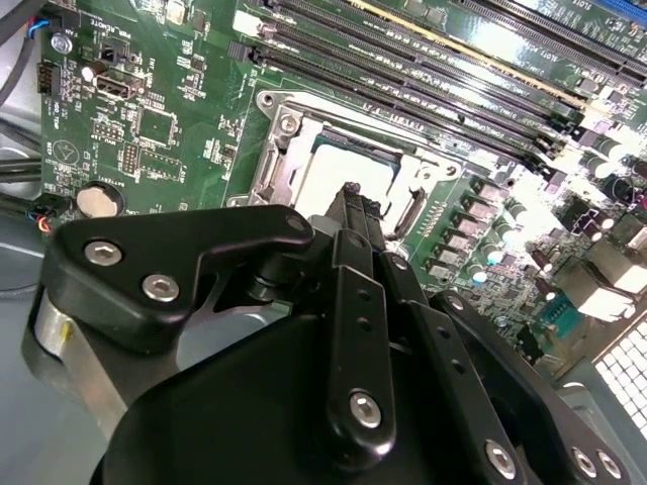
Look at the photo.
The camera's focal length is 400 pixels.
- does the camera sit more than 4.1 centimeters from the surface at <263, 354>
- yes
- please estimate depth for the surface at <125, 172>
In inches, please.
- 7.8 inches
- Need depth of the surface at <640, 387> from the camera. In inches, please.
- 7.6 inches
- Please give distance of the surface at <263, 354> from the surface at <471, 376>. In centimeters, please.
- 4.2 centimeters
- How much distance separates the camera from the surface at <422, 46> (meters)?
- 0.165 meters
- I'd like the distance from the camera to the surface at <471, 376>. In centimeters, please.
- 8.1 centimeters
